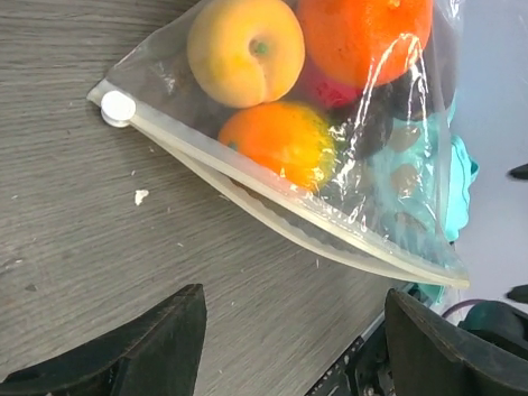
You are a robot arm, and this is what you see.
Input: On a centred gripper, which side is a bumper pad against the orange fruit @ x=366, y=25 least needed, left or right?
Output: left
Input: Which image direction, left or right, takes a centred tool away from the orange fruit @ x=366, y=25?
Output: left
